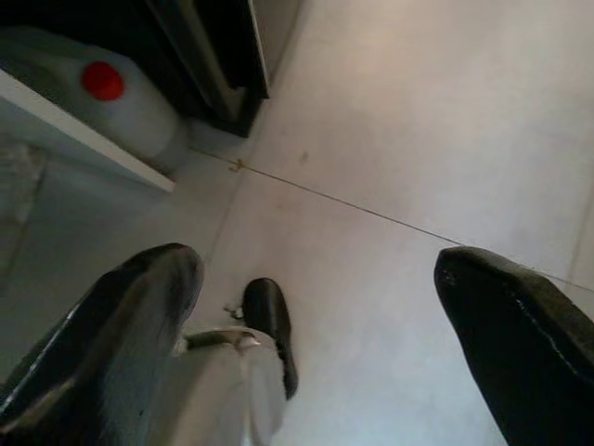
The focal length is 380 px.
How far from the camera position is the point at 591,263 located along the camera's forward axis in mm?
660

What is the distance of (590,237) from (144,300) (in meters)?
0.811

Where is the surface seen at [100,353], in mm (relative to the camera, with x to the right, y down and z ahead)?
(-30, 20, 58)

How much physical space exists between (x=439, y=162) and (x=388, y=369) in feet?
1.223

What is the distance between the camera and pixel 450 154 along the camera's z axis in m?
0.678

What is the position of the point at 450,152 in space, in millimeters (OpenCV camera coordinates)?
(278, -123, 679)

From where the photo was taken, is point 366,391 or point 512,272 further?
point 366,391

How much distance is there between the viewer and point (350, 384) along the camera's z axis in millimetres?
632

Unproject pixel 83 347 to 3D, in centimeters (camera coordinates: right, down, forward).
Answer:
(-3.3, 1.9, 5.8)

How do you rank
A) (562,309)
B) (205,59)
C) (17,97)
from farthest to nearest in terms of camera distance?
(205,59) → (17,97) → (562,309)

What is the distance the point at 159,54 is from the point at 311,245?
37.8cm

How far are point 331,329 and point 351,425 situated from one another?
0.159 metres

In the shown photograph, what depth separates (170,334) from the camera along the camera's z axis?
8.8 centimetres

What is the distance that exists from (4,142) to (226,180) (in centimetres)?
44.8

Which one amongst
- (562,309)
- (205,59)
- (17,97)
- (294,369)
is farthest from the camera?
(294,369)

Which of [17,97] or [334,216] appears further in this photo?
[334,216]

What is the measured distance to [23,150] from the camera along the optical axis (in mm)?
723

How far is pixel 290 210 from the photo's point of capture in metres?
0.674

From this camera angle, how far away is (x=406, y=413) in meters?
0.623

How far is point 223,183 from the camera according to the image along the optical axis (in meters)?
0.684

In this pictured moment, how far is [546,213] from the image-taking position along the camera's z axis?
67.0 centimetres

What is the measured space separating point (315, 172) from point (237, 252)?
20.0 centimetres
